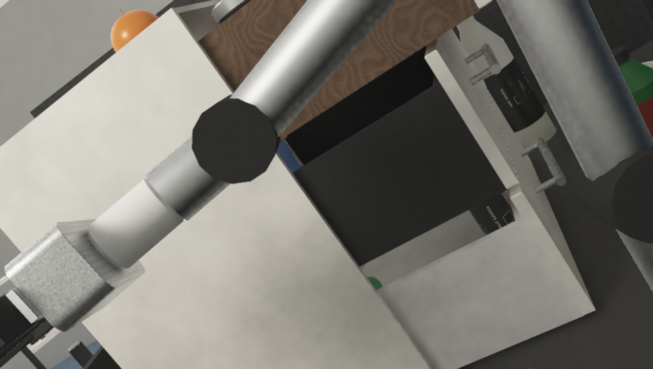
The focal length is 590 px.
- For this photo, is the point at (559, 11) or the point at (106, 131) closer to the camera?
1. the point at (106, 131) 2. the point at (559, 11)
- 2
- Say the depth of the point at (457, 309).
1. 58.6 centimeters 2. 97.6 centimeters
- 1
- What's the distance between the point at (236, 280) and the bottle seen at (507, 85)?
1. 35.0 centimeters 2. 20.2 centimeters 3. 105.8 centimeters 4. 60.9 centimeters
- 4
